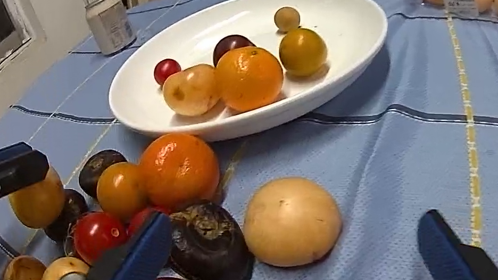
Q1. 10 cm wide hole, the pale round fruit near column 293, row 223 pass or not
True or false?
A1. true

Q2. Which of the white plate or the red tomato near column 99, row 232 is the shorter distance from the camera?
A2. the red tomato

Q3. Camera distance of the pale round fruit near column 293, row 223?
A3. 13.9 cm

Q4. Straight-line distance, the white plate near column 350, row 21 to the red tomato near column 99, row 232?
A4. 27.6 cm

